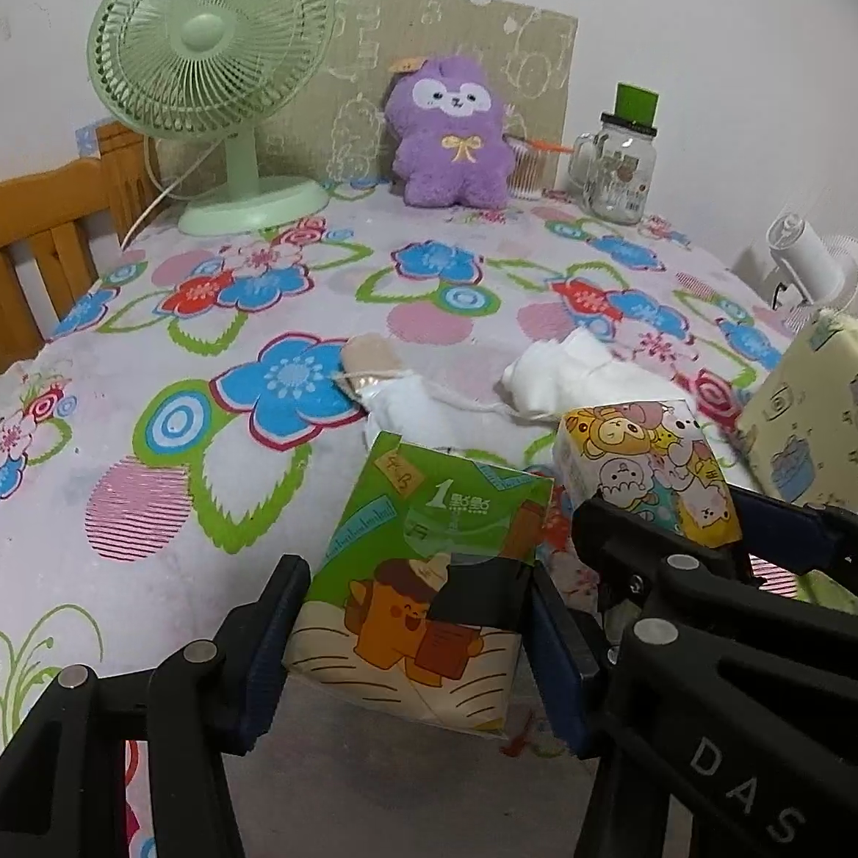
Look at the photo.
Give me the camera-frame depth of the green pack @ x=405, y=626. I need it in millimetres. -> Around 94 mm
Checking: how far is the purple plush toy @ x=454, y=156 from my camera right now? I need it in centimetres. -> Around 40.7 cm
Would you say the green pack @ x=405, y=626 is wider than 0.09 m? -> No
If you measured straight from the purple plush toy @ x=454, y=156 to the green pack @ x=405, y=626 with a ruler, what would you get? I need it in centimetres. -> Around 47.2 cm
